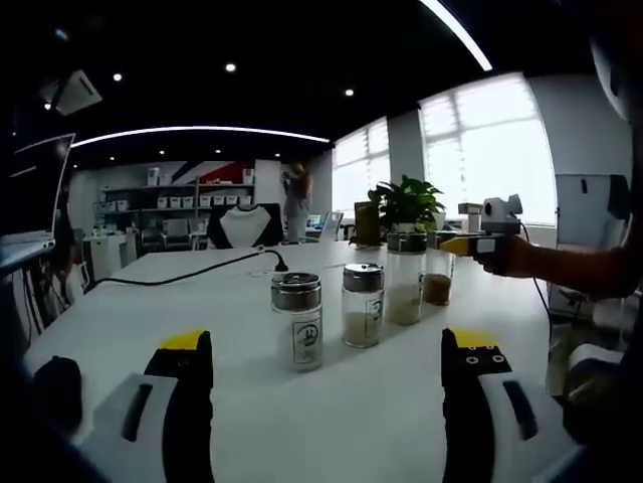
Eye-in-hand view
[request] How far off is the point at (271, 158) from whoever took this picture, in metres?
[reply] roughly 5.094 m
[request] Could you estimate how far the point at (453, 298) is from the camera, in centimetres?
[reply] roughly 34.0 cm
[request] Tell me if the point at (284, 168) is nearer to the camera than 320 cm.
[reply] no
